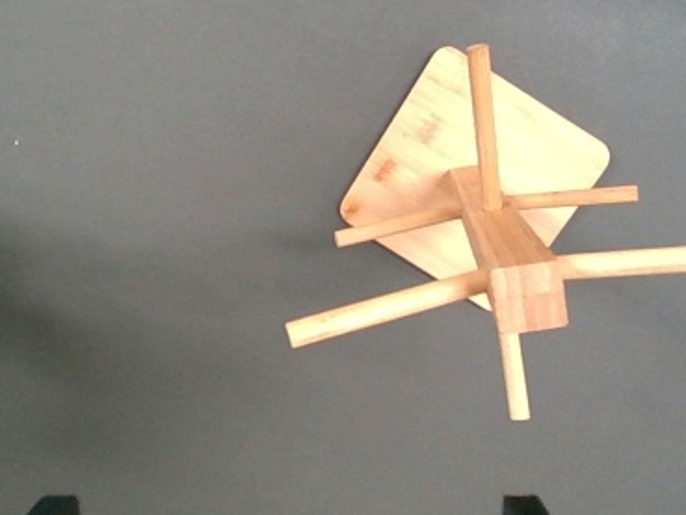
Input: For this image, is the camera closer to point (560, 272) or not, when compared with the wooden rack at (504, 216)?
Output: yes
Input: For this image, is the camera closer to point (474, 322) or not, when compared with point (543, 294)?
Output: no
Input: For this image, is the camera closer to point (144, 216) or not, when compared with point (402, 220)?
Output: no
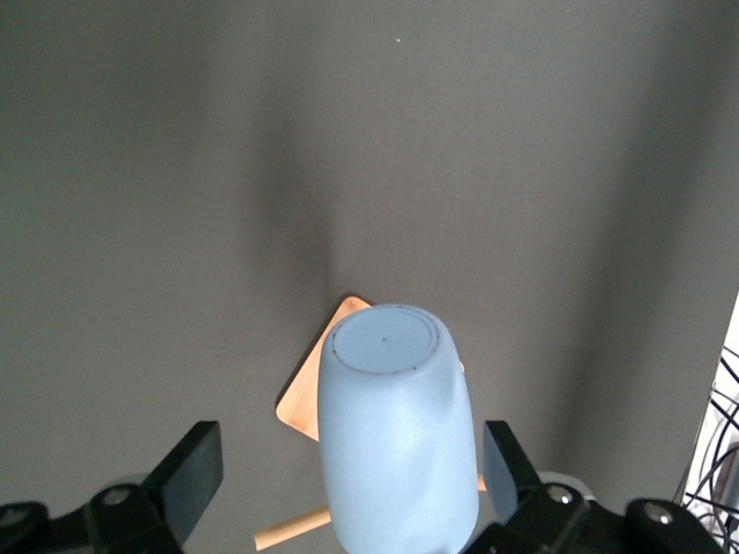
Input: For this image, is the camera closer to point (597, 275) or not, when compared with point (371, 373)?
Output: no
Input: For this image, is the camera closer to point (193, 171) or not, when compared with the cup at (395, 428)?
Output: no
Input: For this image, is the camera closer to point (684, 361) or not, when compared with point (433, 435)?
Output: no
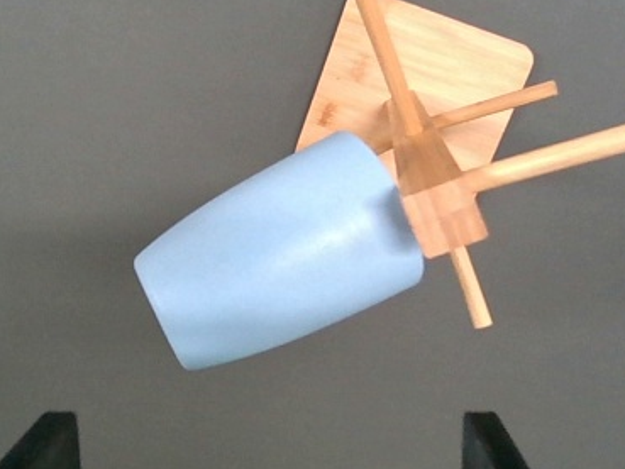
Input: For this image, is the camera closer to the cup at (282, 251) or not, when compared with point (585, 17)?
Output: yes
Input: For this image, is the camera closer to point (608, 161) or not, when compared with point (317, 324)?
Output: no
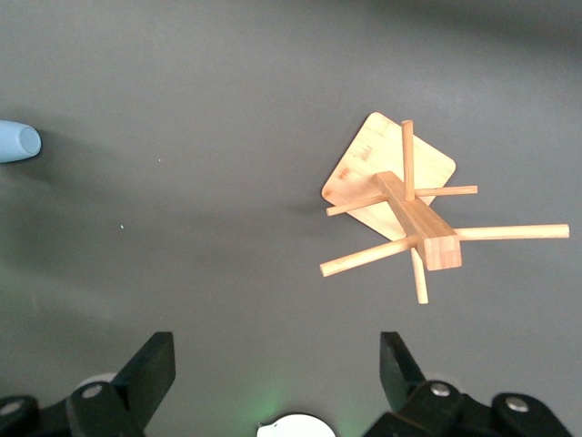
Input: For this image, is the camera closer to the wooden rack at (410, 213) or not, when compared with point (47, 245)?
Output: yes
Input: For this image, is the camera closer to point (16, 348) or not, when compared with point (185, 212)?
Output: no
